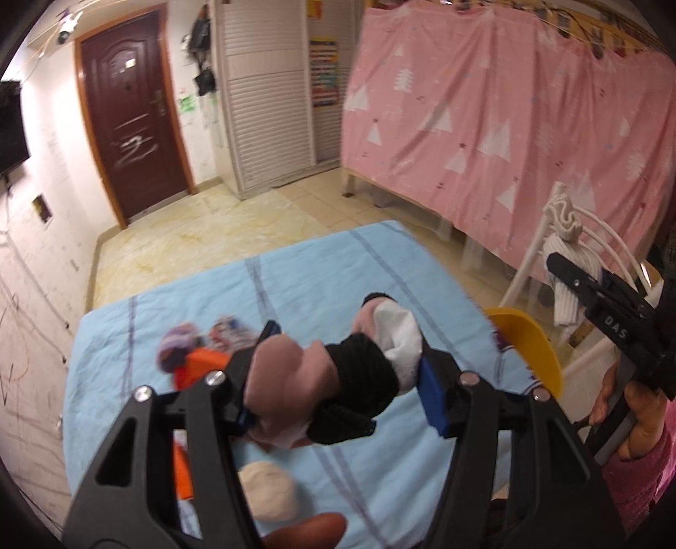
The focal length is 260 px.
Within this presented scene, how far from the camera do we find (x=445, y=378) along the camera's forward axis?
0.079 m

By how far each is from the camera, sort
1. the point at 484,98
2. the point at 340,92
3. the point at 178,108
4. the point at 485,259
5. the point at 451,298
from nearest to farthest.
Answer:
the point at 451,298 < the point at 484,98 < the point at 485,259 < the point at 178,108 < the point at 340,92

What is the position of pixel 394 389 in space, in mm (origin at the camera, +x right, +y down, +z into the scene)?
(20, 47, 91)

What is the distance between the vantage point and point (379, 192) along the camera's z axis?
1913mm

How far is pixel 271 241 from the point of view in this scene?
1647mm

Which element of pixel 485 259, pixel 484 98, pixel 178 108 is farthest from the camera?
pixel 178 108

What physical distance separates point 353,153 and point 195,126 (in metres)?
1.532

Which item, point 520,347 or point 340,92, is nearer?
point 520,347

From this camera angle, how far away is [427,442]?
0.183m

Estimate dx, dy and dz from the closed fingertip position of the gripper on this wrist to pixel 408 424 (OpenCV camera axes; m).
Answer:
(0.060, 0.106, 0.067)

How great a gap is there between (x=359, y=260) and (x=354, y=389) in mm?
286

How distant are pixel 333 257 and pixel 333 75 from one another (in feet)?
7.699

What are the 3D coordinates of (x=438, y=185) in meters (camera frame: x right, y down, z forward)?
(0.547, -0.464, 1.350)

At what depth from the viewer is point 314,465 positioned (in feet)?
0.566

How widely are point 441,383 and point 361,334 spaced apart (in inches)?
1.50

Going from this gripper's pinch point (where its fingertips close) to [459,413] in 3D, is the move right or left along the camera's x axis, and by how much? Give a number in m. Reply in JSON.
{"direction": "right", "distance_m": 0.036}

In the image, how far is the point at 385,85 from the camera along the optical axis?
1.320m

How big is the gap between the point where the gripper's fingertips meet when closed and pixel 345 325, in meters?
0.159

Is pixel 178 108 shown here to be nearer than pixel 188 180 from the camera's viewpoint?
Yes

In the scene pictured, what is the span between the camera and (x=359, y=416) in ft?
0.263

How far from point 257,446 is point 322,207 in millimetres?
1854

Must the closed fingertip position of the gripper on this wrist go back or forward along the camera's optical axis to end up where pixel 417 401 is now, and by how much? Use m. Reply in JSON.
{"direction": "forward", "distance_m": 0.083}

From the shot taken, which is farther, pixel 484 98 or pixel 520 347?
pixel 484 98

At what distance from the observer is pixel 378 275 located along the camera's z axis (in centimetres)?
34.4

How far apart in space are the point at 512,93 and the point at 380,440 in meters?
1.431

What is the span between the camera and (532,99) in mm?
764

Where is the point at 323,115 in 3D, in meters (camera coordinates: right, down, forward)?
(-0.167, -1.413, 2.128)
